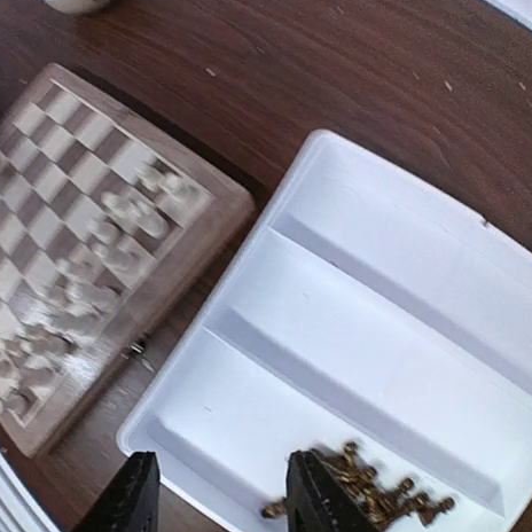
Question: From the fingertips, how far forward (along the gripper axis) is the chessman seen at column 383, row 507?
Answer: 6.9 cm

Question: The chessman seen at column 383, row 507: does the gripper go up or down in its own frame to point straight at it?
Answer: down

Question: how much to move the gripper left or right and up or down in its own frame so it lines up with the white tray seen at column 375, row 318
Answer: right by 11.1 cm and down by 5.3 cm

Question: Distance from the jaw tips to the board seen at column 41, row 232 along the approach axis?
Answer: 23.9 cm

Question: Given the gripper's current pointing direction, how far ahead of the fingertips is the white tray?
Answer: 16.1 cm

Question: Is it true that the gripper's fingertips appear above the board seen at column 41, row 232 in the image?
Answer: no

